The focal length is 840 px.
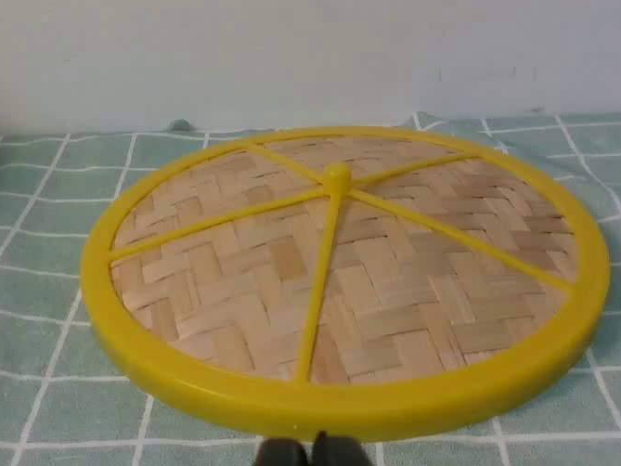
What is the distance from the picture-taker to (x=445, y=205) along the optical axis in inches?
16.59

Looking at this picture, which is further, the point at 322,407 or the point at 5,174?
the point at 5,174

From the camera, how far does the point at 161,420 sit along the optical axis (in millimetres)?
325

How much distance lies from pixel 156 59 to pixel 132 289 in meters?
0.219

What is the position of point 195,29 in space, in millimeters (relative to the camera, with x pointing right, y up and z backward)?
(-72, 126, -527)

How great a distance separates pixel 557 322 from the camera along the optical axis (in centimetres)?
34.2

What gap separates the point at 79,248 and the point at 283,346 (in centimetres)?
16.0

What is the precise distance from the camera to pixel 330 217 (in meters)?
0.406

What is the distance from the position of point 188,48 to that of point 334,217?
0.625ft

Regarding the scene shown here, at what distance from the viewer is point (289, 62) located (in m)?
0.544

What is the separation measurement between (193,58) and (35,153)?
0.387ft

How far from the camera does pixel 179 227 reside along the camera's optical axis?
1.340ft

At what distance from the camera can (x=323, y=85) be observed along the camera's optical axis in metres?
0.554

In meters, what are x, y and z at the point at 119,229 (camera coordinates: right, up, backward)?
(-0.095, 0.002, -0.413)

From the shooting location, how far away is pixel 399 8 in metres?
0.525

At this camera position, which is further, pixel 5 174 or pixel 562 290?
pixel 5 174

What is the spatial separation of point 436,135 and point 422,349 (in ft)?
0.638

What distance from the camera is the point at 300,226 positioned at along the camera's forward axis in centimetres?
40.3

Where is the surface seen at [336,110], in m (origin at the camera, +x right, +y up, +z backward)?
(0.017, 0.081, -0.564)

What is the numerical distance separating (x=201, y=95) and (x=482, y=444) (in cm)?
32.5

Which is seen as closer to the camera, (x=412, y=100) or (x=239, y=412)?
(x=239, y=412)
